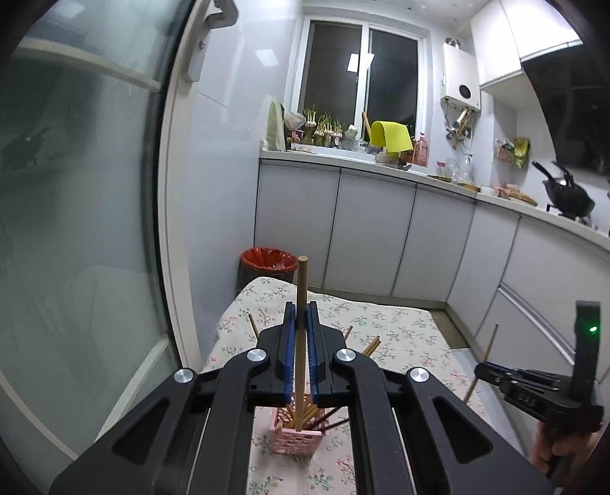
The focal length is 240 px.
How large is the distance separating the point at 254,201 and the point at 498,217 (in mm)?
1231

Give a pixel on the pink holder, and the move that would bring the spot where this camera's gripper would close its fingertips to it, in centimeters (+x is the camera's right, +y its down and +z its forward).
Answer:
(296, 438), offset (-0.6, 21.3, 10.8)

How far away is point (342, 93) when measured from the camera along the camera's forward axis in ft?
4.96

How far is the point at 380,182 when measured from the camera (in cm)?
107.3

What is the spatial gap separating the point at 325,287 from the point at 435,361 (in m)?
0.83

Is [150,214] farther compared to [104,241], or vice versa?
[150,214]

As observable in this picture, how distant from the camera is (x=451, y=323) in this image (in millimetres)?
1162

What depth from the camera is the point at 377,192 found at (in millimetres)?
1090

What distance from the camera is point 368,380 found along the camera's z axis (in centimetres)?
6.6

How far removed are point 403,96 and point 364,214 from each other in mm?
1241

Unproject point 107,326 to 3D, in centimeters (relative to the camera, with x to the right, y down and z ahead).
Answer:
(-22.0, 8.5, 18.9)

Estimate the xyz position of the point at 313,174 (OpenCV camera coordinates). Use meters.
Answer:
(0.063, -0.372, 1.092)

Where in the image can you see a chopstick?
(301, 342)

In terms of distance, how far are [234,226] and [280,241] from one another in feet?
1.15

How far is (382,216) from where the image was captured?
1.13 metres

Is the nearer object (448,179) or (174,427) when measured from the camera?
(174,427)

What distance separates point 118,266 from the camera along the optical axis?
21.3 centimetres

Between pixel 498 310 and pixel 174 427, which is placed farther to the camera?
pixel 498 310

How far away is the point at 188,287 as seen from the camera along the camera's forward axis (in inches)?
14.27
